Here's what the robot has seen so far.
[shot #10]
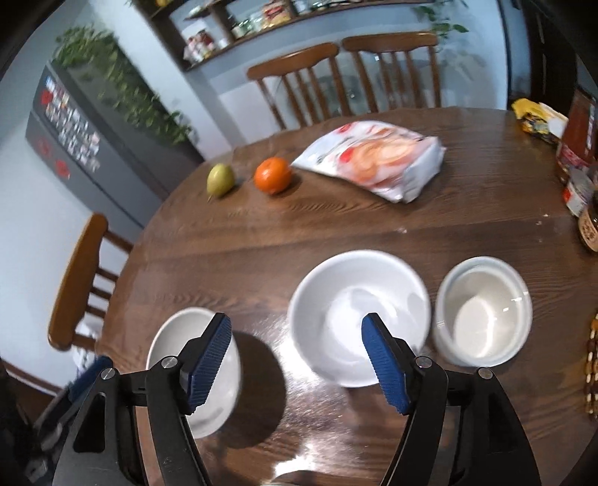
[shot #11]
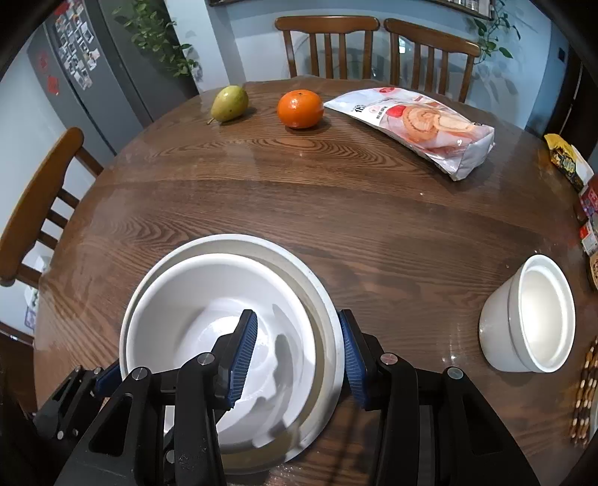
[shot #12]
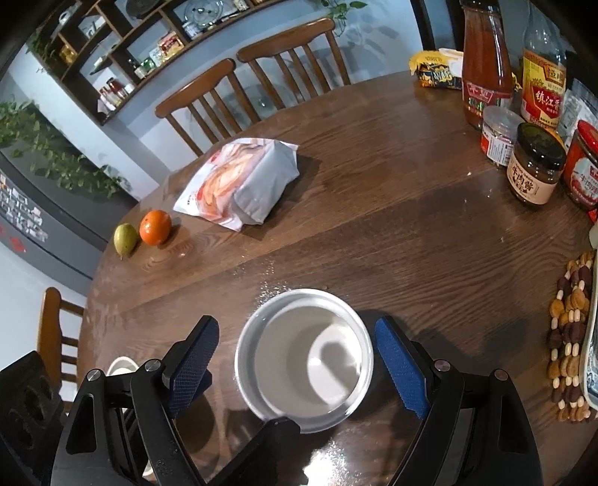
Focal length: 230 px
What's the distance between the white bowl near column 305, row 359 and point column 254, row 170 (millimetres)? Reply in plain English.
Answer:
~180 millimeters
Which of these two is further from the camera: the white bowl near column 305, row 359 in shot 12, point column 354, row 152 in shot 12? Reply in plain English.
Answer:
Point column 354, row 152 in shot 12, I'd say.
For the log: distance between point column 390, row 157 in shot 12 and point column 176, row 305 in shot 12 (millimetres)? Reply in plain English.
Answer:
approx 317 millimeters
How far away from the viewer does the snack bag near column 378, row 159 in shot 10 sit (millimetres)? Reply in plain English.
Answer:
That's 246 millimeters.
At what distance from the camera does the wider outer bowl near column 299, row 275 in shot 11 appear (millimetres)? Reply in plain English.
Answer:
The wider outer bowl near column 299, row 275 in shot 11 sits about 119 millimeters away.
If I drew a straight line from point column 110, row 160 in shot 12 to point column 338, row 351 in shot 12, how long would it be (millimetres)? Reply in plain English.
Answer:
I'd say 1453 millimeters.
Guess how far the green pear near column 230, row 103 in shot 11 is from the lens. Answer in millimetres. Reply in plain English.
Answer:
It's roughly 278 millimeters from the lens.
